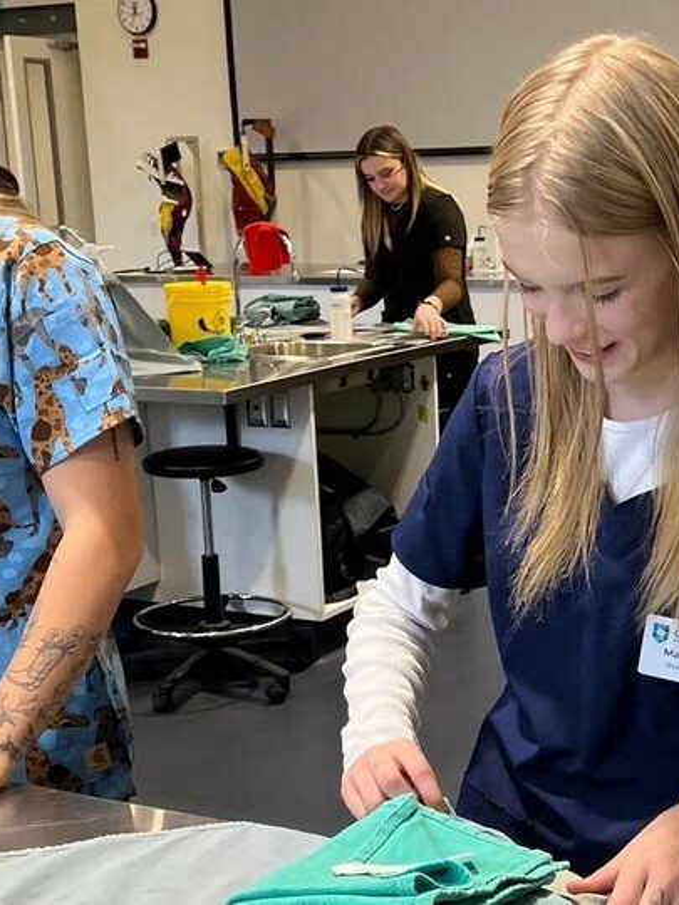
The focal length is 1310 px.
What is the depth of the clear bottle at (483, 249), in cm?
586.9
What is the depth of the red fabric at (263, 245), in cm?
517.2
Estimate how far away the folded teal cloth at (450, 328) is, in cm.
434.0
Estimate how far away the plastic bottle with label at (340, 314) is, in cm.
418.0
